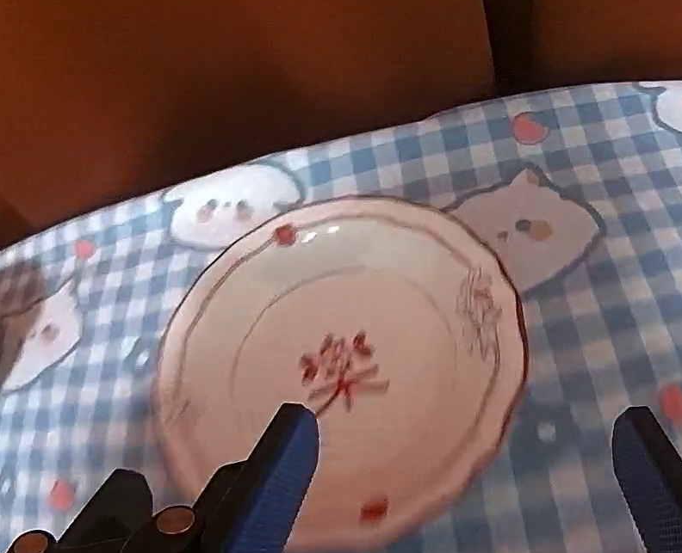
How far is the spot at (519, 373) from me, looking through this camera? Give it in m.
Answer: 0.199 m
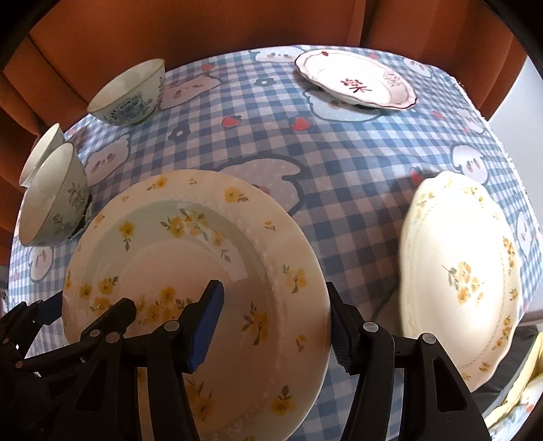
How far is the spot at (411, 324) from me, looking through this camera? Give it in m.
Answer: 0.117 m
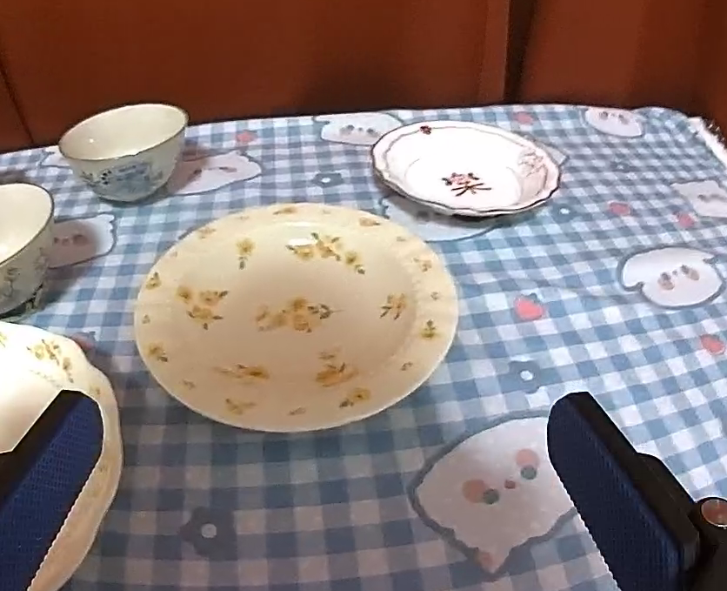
How far is the spot at (336, 349) from me, looking through this camera? Give it in m.
Answer: 0.343 m
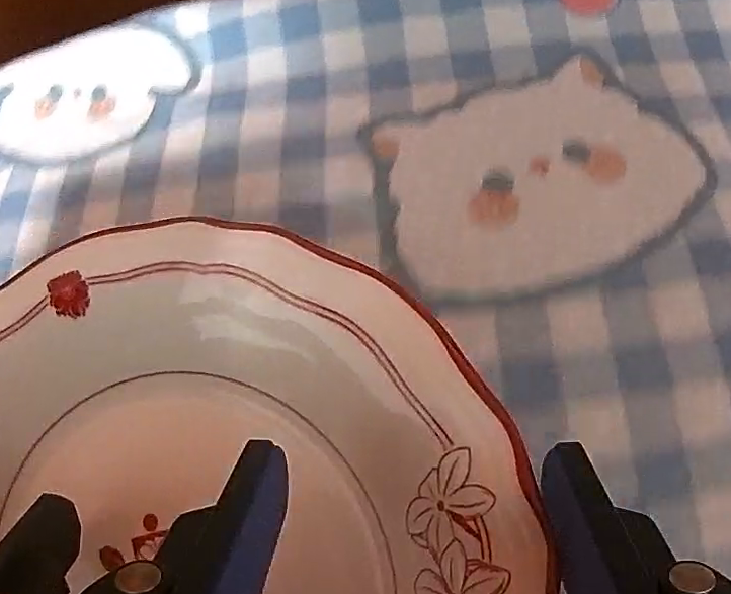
How far is the spot at (454, 48) from me, looking through this camera? Give it in m.
Answer: 0.208 m
